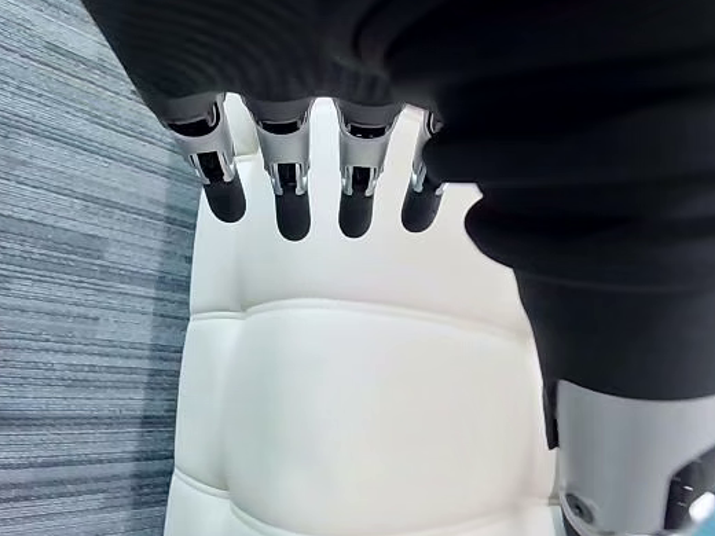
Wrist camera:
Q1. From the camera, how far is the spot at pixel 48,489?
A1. 47.6 centimeters

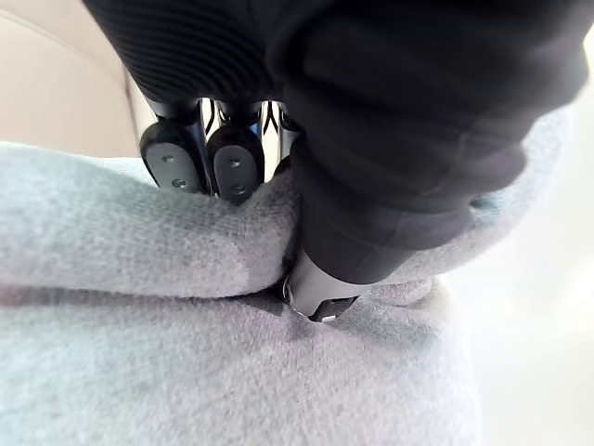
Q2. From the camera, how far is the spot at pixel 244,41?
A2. 6.1 centimeters

